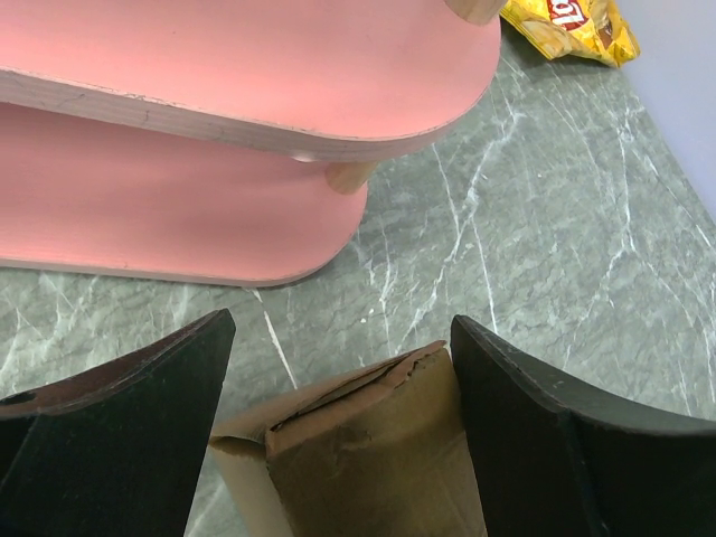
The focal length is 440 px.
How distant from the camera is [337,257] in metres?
0.350

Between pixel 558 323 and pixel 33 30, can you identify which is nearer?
pixel 33 30

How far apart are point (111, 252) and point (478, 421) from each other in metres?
0.239

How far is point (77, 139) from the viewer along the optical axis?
27.7cm

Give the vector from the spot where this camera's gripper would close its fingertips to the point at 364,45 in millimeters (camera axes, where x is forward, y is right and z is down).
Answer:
(13, 9, -102)

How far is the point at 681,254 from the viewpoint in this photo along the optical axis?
0.524m

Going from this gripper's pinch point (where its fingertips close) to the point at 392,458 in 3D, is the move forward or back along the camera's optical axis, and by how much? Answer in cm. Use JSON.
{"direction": "back", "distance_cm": 2.3}

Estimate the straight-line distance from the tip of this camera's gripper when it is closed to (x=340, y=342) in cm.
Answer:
18.2

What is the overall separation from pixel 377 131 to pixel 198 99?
0.059 meters

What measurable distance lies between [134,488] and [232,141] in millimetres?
104

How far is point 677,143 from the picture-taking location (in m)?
0.607

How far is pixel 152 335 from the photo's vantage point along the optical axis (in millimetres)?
283

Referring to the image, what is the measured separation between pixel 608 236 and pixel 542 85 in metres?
0.201

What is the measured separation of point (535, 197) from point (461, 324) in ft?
1.218

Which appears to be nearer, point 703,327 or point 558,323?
point 558,323

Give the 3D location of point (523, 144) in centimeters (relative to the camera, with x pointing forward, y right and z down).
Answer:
(47.9, 18.3, -13.9)

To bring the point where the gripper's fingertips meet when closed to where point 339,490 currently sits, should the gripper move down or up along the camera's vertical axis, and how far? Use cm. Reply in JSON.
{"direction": "down", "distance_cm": 4.3}

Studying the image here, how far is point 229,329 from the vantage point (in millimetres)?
149

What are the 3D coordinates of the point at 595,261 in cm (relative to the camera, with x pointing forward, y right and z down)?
(46.2, 25.4, -1.1)

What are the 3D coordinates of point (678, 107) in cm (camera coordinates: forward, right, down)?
(60.4, 45.0, -22.8)

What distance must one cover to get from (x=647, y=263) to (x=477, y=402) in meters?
0.484

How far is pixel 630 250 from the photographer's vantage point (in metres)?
0.489

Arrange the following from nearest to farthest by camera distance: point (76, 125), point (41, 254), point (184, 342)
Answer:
1. point (184, 342)
2. point (41, 254)
3. point (76, 125)

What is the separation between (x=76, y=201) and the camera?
0.871 ft

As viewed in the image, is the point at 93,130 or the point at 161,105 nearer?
the point at 161,105

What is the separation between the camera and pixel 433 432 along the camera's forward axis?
0.438 feet

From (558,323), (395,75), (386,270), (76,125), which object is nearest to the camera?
(395,75)
